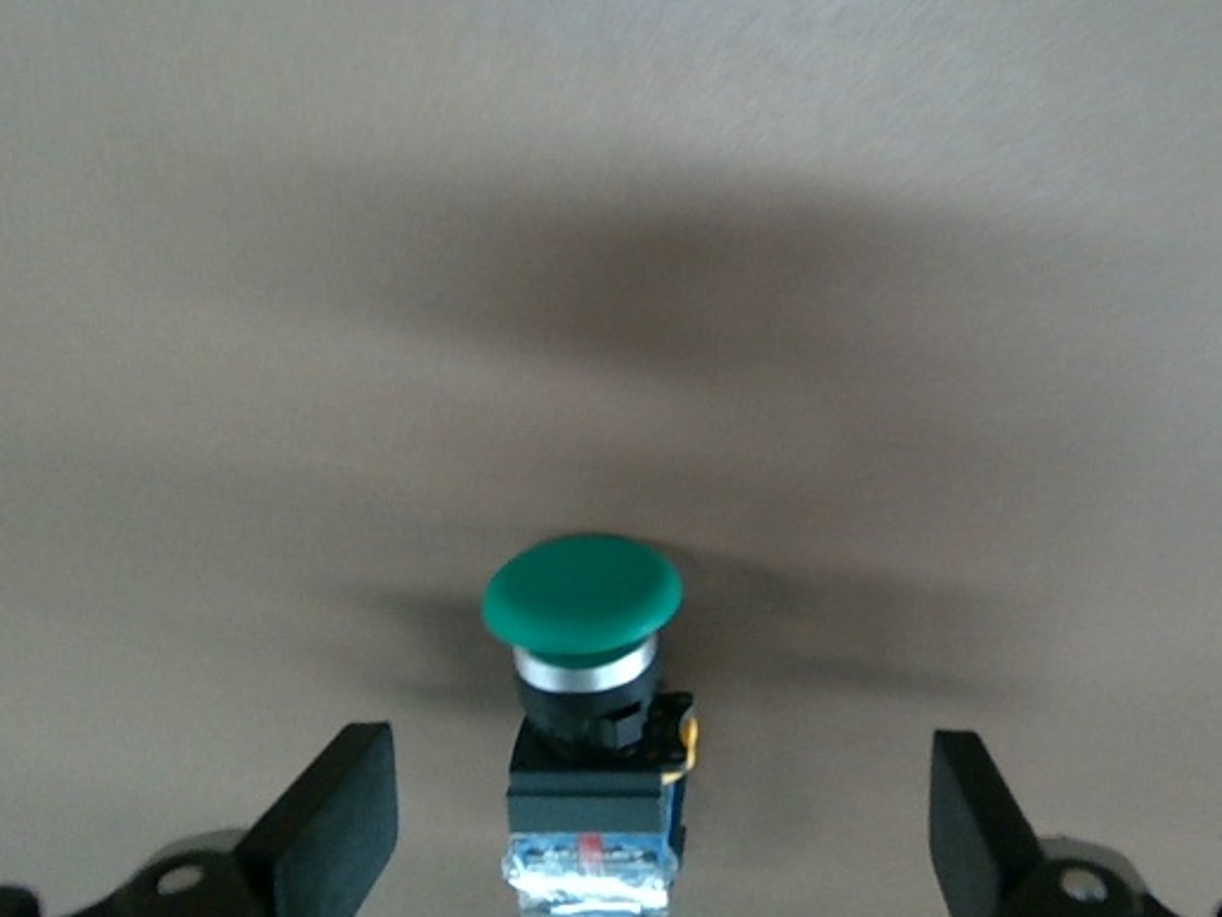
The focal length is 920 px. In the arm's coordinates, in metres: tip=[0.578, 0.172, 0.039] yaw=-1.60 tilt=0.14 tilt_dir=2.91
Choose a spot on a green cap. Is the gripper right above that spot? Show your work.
Green cap: at (580, 594)
Going straight down, the gripper lands at: (687, 631)
Gap right in the image ≈ -0.020 m
Gap up in the image ≈ 0.020 m
Image right, in the arm's axes = (cos(yaw), sin(yaw)) = (cos(-1.60), sin(-1.60)) = (-0.029, -1.000)
Image up, in the arm's axes = (-sin(yaw), cos(yaw)) = (1.000, -0.029)
Move = gap right × image right + gap up × image up = -0.020 × (-0.029, -1.000) + 0.020 × (1.000, -0.029) = (0.021, 0.019) m
New position = tip + move = (0.578, 0.172) + (0.021, 0.019) = (0.599, 0.191) m
Distance to move = √(0.021² + 0.019²) = 0.028 m
Lined up (within 0.02 m)? 0.028 ≥ 0.02, so no
